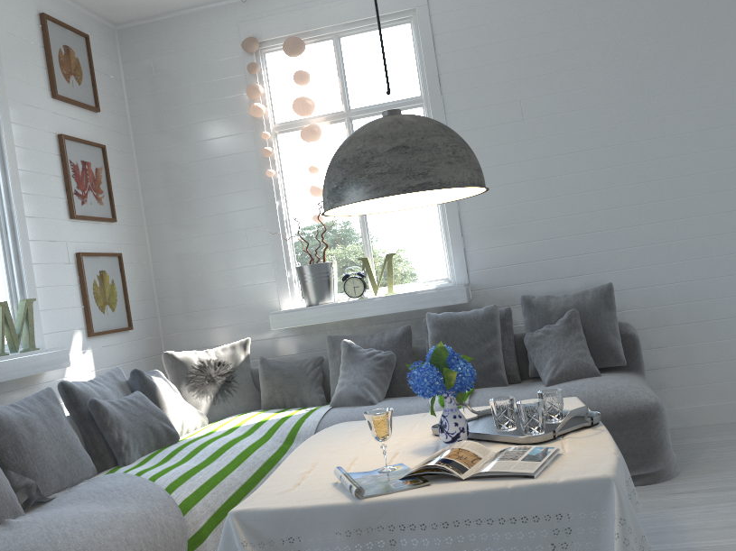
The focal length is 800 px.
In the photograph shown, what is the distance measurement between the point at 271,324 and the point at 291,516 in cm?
375

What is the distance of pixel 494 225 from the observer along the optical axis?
5907mm

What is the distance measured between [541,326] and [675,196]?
1386mm

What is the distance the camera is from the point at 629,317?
5.71 meters

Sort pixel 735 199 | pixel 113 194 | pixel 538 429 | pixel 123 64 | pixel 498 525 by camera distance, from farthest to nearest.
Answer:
pixel 123 64
pixel 113 194
pixel 735 199
pixel 538 429
pixel 498 525

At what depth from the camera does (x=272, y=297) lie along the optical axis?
629 cm

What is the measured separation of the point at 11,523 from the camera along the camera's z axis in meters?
3.30

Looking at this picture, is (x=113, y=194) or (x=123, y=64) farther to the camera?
(x=123, y=64)

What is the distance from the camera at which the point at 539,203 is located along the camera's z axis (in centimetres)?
584

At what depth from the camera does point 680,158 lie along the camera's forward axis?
562 centimetres

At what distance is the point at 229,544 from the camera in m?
2.38

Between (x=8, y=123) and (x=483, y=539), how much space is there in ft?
13.5

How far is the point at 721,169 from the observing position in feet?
18.3

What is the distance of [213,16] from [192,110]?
0.75 m

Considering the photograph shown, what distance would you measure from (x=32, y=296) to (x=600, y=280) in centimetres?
383

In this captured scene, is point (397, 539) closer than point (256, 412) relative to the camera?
Yes

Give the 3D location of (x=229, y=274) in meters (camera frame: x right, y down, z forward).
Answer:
(-1.09, -0.01, 6.36)

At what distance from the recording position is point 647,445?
4.38 meters

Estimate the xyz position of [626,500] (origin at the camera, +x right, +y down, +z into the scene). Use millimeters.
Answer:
(680, 592, 2084)

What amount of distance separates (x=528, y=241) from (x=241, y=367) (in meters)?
2.30

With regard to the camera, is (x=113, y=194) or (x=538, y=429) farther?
(x=113, y=194)

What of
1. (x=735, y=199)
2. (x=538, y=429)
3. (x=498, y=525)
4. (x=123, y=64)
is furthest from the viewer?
(x=123, y=64)

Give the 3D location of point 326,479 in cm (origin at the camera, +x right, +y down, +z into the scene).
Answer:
(-14, 67, 261)
